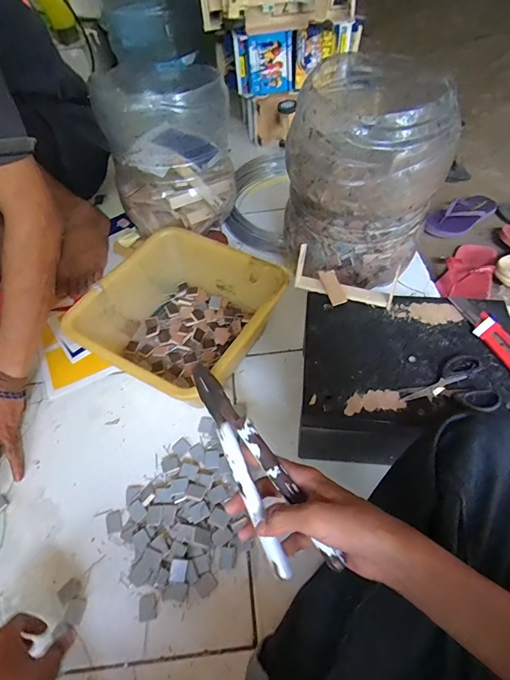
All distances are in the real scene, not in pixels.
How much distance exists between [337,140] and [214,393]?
13.88 inches

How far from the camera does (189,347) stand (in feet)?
2.273

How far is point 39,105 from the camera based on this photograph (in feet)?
2.110

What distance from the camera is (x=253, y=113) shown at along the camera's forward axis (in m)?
1.032

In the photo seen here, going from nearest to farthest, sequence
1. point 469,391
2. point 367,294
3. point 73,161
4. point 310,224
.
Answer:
point 469,391, point 367,294, point 310,224, point 73,161

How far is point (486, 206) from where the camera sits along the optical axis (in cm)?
105.0

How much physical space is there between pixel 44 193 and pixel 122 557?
50.1 cm

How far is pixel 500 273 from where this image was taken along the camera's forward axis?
2.859ft

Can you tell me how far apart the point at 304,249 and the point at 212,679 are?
1.778 ft

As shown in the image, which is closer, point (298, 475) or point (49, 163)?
point (298, 475)

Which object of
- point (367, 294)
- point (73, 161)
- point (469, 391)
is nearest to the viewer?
point (469, 391)

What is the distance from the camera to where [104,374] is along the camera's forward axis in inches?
27.41

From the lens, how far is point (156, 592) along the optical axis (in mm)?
496

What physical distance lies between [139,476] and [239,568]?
188 millimetres

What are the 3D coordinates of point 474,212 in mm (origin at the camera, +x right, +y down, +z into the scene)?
(552, -322, 1020)

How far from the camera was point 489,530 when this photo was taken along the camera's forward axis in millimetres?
342

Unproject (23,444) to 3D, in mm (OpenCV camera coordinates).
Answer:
(-353, 160, 617)

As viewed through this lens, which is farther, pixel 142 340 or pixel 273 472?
pixel 142 340

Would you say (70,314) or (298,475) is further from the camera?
(70,314)

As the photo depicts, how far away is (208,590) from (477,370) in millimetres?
427

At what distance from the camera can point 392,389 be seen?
50.2 cm

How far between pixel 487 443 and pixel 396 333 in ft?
0.700

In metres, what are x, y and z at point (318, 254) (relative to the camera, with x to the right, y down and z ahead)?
(0.105, -0.141, 0.672)
